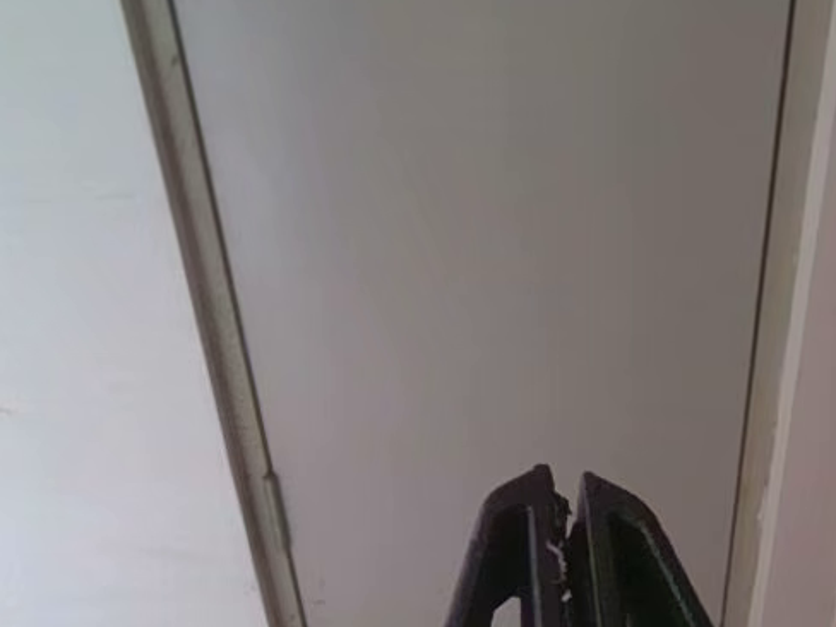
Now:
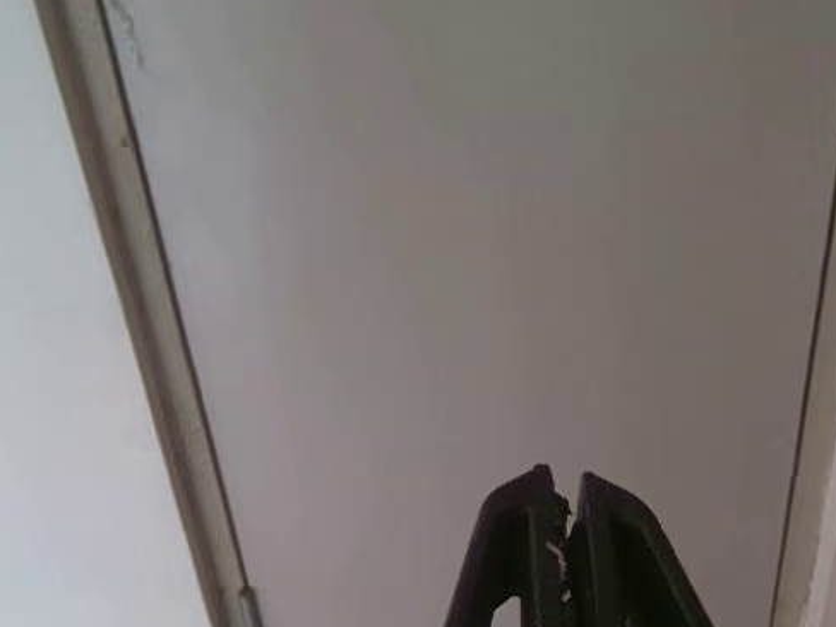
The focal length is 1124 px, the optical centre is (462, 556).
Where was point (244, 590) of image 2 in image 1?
[268, 473]
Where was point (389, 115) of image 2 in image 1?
[399, 37]
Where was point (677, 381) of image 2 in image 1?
[648, 278]
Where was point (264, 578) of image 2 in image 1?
[286, 465]
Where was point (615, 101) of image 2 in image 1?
[591, 25]
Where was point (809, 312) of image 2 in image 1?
[760, 215]
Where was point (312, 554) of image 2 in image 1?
[329, 440]
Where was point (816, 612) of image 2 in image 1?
[773, 493]
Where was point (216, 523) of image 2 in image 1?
[245, 410]
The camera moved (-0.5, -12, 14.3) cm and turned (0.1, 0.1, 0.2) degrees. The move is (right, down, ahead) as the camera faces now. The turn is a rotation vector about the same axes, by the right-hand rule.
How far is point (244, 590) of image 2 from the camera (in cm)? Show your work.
Match in image 1: (268, 473)
Lens distortion: small
Corrected for the turn = (268, 473) rotated by (-0.1, -0.1, -0.2) degrees = (266, 476)
Parallax in y = 476 - 590 = -114 px
Pixels from centre = 476 - 556 = -80 px
Depth = (focal length * move down - pixels from centre * move ahead) / parallax = (1124 * (-12) - (-80) * 14.3) / (-114) = (-13488 - (-1144)) / (-114) = -12344 / (-114) = 108.3 cm
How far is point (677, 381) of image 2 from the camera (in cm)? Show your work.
Match in image 1: (648, 278)
Lens distortion: small
Corrected for the turn = (648, 278) rotated by (-0.1, -0.1, -0.2) degrees = (645, 280)
Parallax in y = 280 - 381 = -101 px
Pixels from centre = 280 - 556 = -276 px
Depth = (focal length * move down - pixels from centre * move ahead) / parallax = (1124 * (-12) - (-276) * 14.3) / (-101) = (-13488 - (-3946.8)) / (-101) = -9541.2 / (-101) = 94.5 cm
